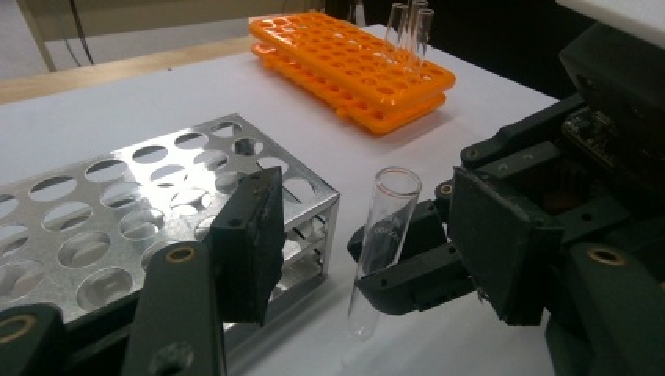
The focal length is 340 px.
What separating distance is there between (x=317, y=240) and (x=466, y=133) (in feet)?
0.848

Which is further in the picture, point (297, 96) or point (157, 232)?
point (297, 96)

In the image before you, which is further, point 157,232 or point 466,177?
point 157,232

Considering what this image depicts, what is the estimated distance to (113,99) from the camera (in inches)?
14.03

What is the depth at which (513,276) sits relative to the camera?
7.5 centimetres

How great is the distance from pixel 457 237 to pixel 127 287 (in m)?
0.123

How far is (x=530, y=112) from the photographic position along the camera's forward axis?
0.435 m

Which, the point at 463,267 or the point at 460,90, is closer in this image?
the point at 463,267

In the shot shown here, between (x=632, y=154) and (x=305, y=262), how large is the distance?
165 mm

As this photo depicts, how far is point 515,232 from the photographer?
0.074 m

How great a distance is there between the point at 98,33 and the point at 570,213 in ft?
5.187

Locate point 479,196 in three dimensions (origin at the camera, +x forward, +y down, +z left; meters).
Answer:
(0.088, 0.002, -0.038)

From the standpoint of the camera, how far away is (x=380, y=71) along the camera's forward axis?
0.363 meters

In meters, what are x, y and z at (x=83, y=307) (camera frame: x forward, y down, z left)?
(0.122, 0.043, 0.090)

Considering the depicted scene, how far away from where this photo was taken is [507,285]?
0.254 feet

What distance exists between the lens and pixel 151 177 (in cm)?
17.3

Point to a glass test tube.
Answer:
(383,242)

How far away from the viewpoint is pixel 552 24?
33.51 inches
